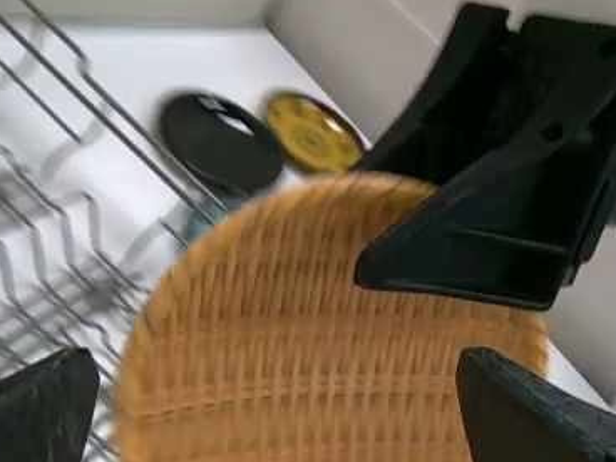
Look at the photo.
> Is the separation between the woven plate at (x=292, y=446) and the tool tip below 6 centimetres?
No.
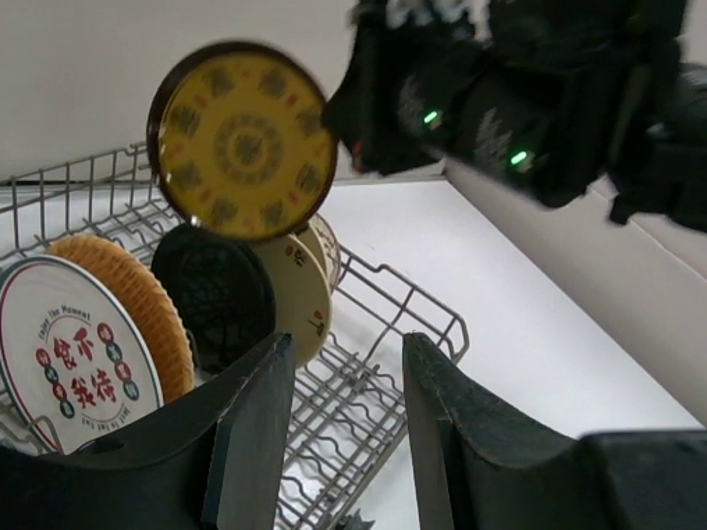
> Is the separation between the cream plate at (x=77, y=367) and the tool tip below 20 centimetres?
No.
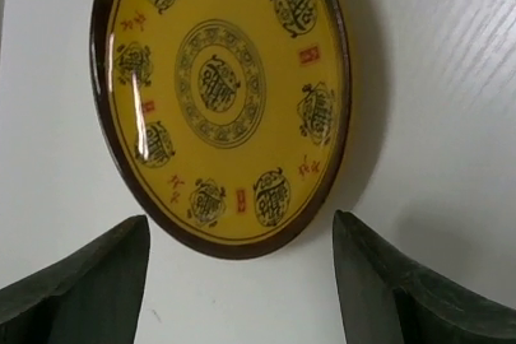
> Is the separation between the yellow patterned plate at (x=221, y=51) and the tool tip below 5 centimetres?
No.
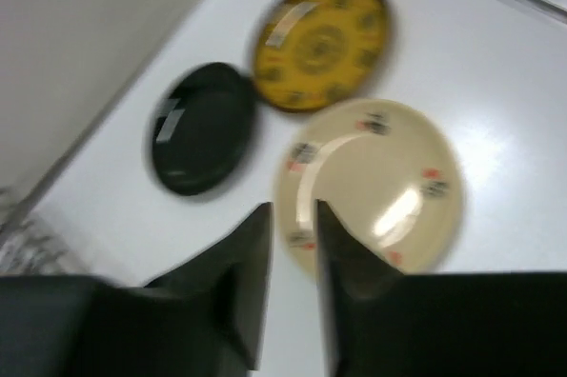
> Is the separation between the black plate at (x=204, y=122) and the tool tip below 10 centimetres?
No.
